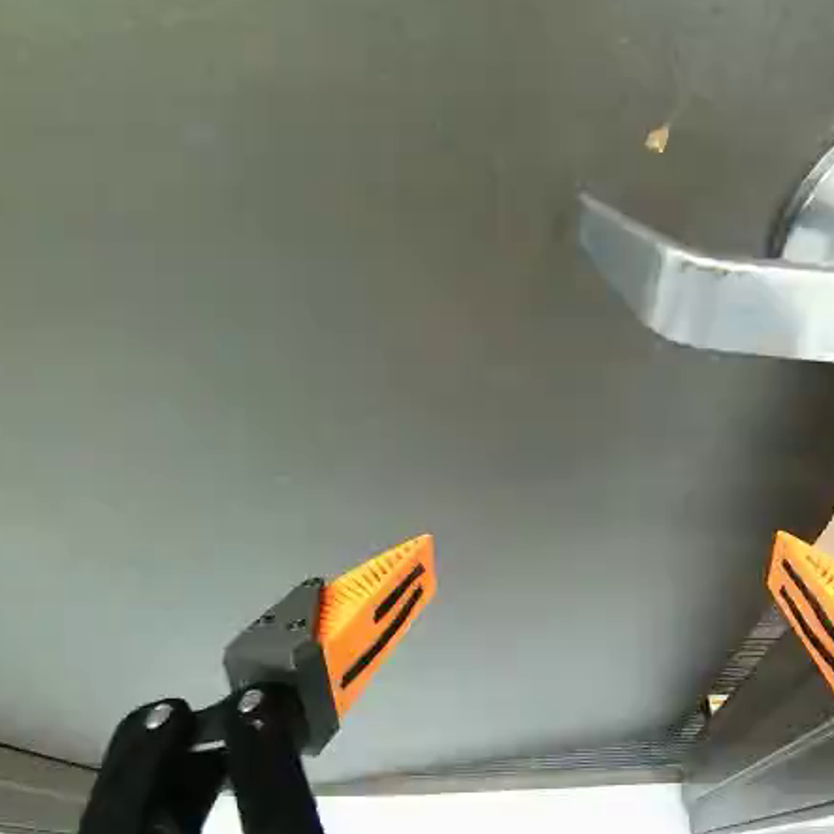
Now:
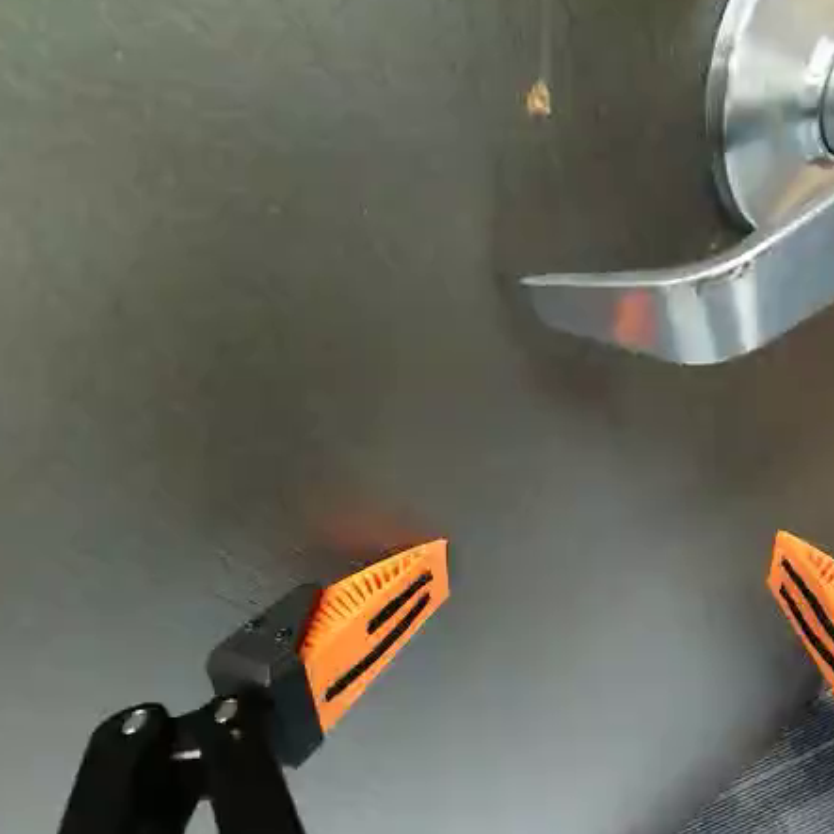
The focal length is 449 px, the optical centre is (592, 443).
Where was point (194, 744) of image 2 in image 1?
on the gripper
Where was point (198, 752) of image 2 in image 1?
on the gripper
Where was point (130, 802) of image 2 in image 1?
on the gripper
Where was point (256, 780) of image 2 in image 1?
on the gripper
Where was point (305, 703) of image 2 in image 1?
on the gripper
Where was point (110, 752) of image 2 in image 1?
on the gripper
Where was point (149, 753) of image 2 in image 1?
on the gripper
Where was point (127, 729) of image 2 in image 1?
on the gripper
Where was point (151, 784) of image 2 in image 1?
on the gripper
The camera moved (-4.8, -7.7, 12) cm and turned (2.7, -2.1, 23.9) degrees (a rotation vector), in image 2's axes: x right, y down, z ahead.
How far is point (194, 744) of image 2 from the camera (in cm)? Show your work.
In image 1: it moves with the camera, so can't triangulate
Estimated depth ≈ 9.7 cm
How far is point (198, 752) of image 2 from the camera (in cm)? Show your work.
In image 1: it moves with the camera, so can't triangulate
Estimated depth ≈ 9.8 cm
